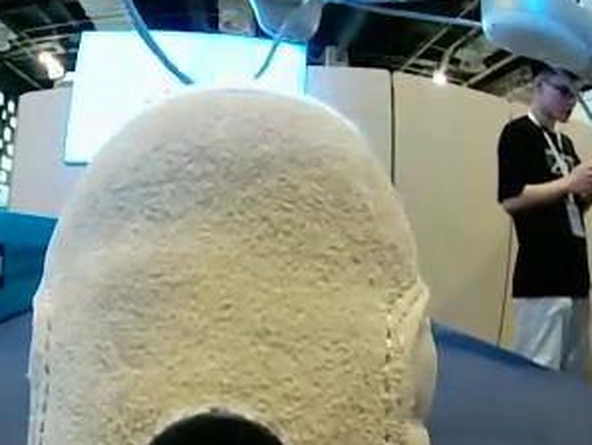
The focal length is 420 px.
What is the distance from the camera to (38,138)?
2.207 meters

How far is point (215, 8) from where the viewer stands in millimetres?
5339

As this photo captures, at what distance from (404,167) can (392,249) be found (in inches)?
90.15

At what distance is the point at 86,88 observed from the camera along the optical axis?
160.5 centimetres

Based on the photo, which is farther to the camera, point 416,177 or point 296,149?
point 416,177

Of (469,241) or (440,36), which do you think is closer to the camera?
(469,241)

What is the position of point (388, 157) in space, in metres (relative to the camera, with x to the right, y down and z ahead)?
(0.505, -0.362, 2.253)

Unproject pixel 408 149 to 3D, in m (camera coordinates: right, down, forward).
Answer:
(0.624, -0.415, 2.267)

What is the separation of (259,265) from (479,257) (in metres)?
2.482

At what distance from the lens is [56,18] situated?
5.107 meters

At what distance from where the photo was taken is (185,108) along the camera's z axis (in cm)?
6.3

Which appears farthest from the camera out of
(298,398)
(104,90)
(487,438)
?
(104,90)

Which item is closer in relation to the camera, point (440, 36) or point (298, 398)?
point (298, 398)

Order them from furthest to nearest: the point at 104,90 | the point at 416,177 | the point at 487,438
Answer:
the point at 416,177, the point at 104,90, the point at 487,438

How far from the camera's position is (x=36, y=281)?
0.530 m

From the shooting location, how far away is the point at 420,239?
7.376 ft

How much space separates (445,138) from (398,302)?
96.40 inches

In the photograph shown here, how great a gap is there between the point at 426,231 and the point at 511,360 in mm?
1894

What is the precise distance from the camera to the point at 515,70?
5.167 meters

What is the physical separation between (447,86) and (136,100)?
68.02 inches

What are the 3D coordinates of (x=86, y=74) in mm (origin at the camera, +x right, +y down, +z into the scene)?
(-877, -690, 1606)

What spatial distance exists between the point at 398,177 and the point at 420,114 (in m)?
0.410

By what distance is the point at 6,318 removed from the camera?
1.395ft
